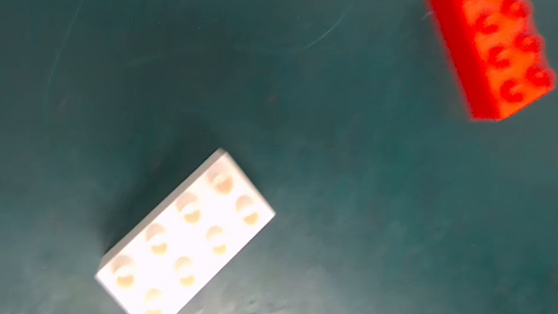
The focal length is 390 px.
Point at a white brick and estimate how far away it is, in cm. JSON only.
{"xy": [186, 240], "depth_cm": 14.9}
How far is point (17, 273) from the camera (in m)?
0.15
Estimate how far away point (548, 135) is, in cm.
20.5
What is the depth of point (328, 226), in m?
0.18
